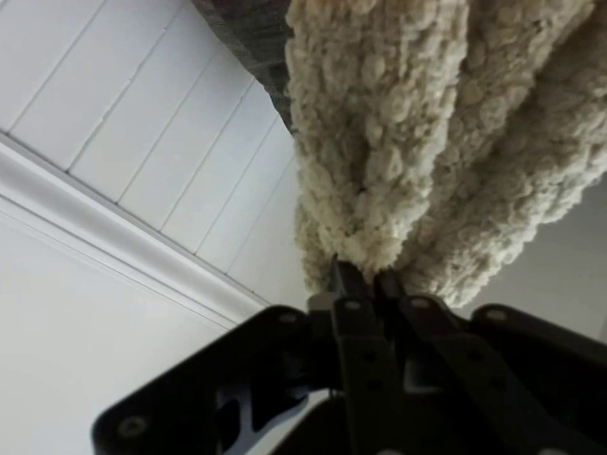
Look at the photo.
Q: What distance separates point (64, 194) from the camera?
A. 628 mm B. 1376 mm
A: A
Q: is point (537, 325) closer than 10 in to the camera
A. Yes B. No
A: A
